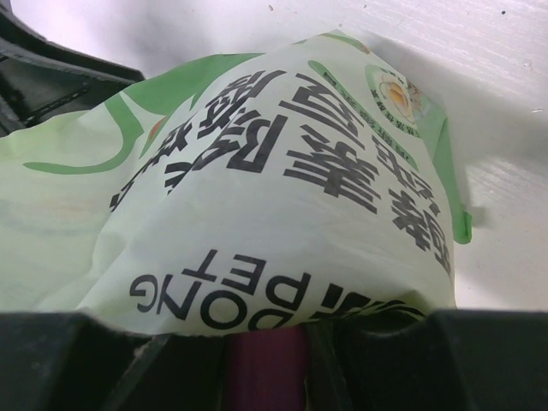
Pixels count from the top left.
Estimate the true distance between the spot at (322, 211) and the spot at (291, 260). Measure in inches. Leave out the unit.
0.5
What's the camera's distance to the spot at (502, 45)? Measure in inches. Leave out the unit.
7.1
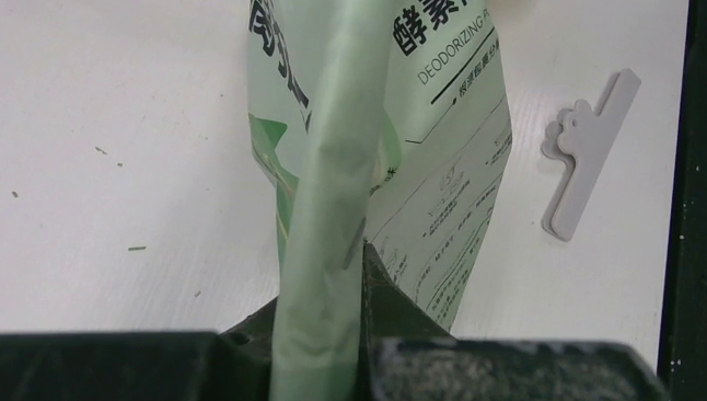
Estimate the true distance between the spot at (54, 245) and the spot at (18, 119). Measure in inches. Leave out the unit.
4.0
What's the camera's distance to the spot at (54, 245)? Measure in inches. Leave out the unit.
12.4
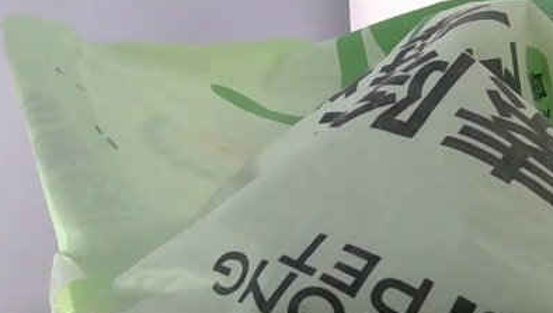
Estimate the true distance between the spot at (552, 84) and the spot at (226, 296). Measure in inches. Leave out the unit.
3.6
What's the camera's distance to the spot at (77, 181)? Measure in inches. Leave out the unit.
6.1
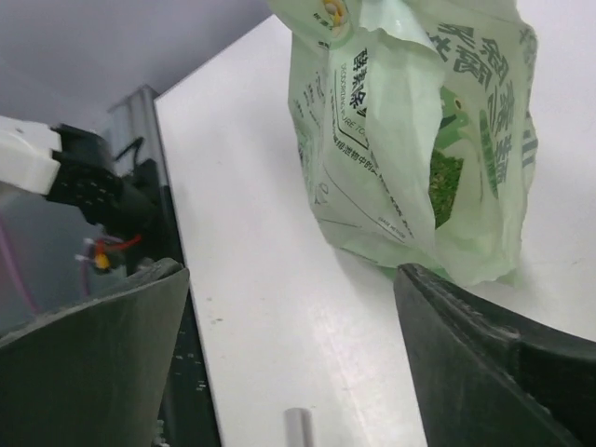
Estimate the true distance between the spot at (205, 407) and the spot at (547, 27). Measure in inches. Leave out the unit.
20.0
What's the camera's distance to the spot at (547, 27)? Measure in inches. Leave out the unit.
15.7
